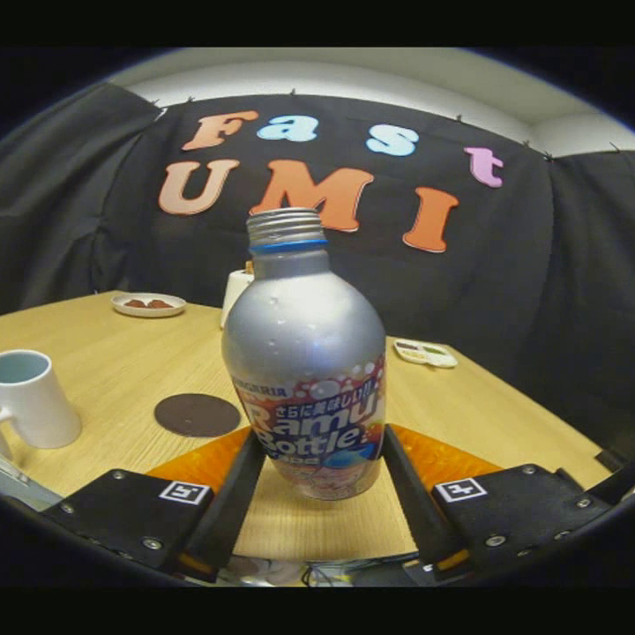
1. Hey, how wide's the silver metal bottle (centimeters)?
6.0 cm
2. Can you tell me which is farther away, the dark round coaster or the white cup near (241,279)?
the white cup
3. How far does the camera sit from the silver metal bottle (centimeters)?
9.2 cm
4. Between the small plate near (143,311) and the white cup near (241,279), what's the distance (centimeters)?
25.2 cm
